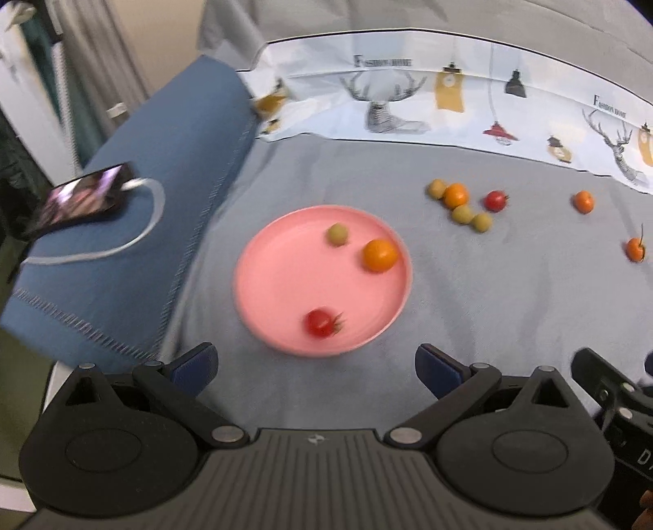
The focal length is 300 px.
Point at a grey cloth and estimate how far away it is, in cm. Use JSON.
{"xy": [469, 294], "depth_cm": 33.2}
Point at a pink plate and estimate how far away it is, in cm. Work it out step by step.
Position in the image: (282, 277)
Opposite edges: (233, 281), (412, 281)
Size in pixels = 412 - 233 = 179 px
Actual size ~ 20.6 cm
Depth = focal length * actual size / size in pixels = 300 * 20.6 / 179 = 34.5 cm
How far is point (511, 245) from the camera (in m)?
0.360
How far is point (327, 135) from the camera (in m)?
0.526
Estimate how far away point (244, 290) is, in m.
0.349
